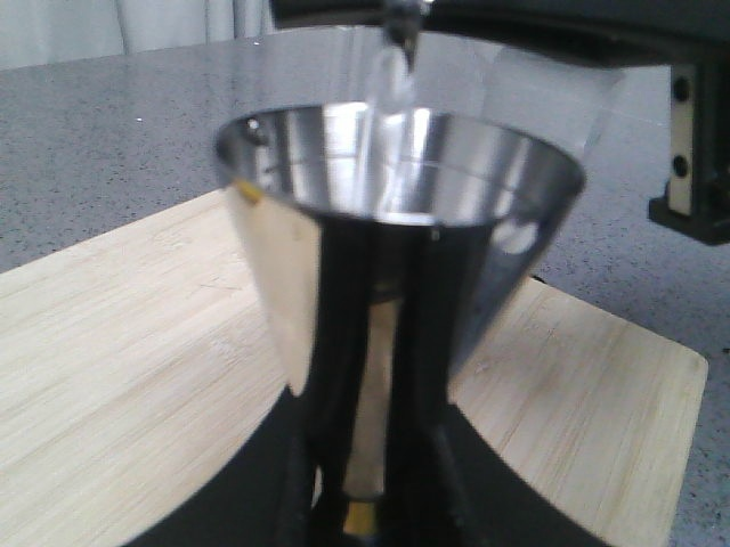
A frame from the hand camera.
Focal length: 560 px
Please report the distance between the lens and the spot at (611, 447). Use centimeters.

I'd say 22 centimeters.

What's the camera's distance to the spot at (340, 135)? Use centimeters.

Estimated at 14 centimeters.

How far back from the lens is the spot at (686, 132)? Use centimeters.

The camera is 11 centimeters from the spot at (686, 132).

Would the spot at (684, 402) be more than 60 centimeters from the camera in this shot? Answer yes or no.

No.

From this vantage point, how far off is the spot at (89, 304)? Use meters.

It's roughly 0.25 meters from the lens.

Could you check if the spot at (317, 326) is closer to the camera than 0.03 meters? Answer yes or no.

No.

